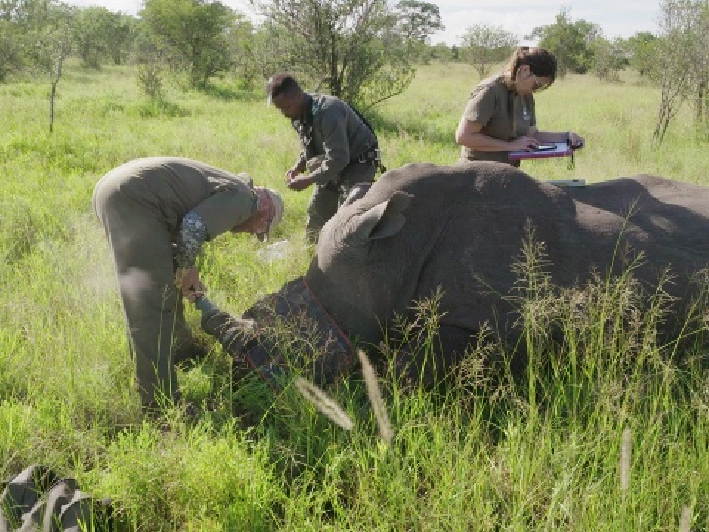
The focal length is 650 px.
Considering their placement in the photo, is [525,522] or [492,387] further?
[492,387]

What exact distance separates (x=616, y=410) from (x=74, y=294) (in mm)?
3162

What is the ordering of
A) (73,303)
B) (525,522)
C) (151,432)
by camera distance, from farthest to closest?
1. (73,303)
2. (151,432)
3. (525,522)

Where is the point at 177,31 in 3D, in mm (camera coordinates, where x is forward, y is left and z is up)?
(20684, 5545, 7378)

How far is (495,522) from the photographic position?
2.16 meters

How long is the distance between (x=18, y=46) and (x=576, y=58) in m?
26.0

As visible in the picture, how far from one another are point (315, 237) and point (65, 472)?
9.55ft

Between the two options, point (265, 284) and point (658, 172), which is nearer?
point (265, 284)

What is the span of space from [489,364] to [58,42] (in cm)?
1113

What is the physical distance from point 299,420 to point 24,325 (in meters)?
1.77

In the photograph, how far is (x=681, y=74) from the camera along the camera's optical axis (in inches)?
420

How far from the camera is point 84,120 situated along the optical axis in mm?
10920

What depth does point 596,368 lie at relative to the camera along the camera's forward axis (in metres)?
2.93

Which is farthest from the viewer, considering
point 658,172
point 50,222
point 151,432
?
point 658,172

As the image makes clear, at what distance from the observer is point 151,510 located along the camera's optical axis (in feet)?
7.80

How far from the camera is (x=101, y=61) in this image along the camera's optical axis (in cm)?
3110

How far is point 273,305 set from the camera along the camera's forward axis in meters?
3.11

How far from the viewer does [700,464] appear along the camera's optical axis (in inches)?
89.7

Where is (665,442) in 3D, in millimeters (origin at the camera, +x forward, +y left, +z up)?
(2358, -1161, -659)

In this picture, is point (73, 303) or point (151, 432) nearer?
point (151, 432)

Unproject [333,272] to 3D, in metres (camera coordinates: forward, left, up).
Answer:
(3.07, 0.10, -0.03)

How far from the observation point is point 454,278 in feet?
10.2

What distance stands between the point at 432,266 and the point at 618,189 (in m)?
1.27
